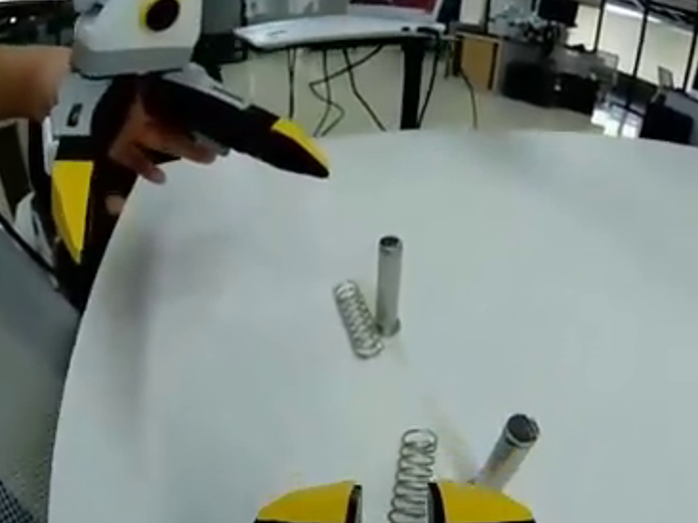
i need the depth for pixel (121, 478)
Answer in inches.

I'd estimate 5.8 inches.

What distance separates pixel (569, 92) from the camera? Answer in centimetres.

The camera is 380.2 centimetres from pixel (569, 92).

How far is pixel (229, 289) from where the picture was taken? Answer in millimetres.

That's 261 millimetres.

